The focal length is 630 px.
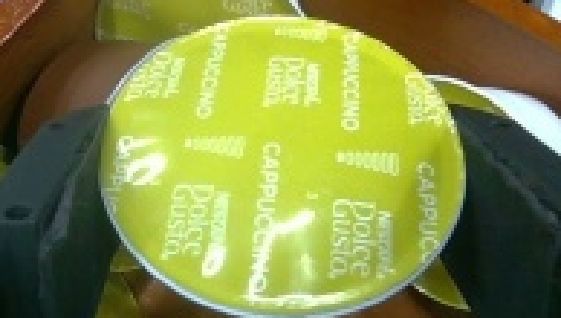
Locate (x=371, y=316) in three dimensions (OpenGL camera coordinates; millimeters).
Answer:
(21, -38, -159)

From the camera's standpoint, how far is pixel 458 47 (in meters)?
0.152

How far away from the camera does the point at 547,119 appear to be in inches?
5.76

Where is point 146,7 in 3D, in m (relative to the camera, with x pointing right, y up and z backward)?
(-0.031, 0.034, -0.138)

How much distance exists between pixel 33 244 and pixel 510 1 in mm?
116

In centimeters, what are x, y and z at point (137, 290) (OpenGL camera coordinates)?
(-3.4, -3.1, -14.8)

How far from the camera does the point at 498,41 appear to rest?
0.145 metres

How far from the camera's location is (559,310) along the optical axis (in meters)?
0.075

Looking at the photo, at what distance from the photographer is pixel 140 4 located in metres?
0.138

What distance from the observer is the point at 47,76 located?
126 millimetres

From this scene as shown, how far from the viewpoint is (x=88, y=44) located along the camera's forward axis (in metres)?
0.134

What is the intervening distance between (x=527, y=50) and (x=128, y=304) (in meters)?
0.103

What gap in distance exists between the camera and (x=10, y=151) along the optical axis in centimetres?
13.2

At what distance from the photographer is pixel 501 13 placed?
0.460 ft
